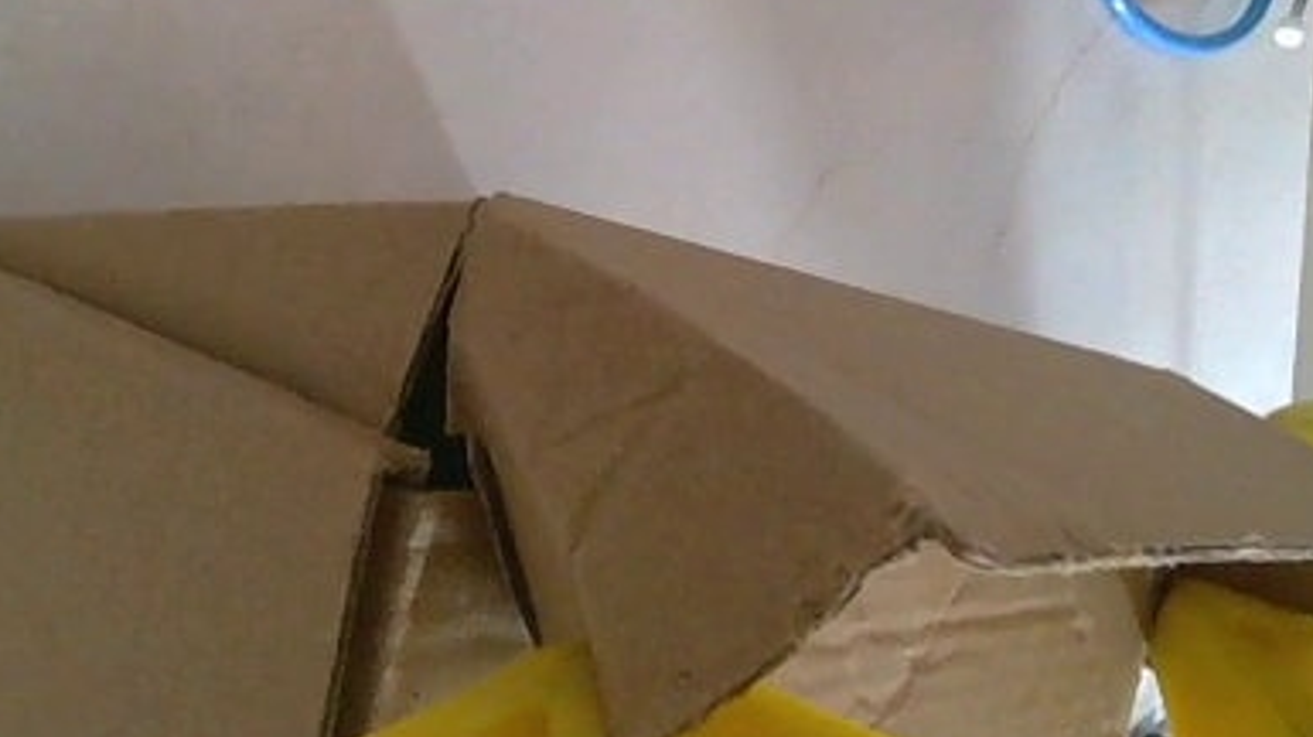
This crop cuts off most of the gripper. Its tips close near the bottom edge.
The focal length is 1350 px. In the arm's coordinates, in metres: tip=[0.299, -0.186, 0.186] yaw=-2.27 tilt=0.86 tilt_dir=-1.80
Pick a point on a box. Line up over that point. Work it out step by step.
Box: pixel (86, 452)
Going straight down, the gripper lands at: (335, 597)
Error right in the picture ≈ -0.003 m
Error up in the picture ≈ 0.005 m
Picture right, in the arm's axes = (cos(yaw), sin(yaw)) = (cos(-2.27), sin(-2.27)) = (-0.644, -0.765)
Picture up, in the arm's axes = (-sin(yaw), cos(yaw)) = (0.765, -0.644)
Move = error right × picture right + error up × picture up = -0.003 × (-0.644, -0.765) + 0.005 × (0.765, -0.644) = (0.006, -0.001) m
New position = tip + move = (0.299, -0.186) + (0.006, -0.001) = (0.305, -0.187) m
Length of the move = √(0.006² + (-0.001)²) = 0.006 m
Already lined up (within 0.02 m)? 0.006 < 0.02, so yes
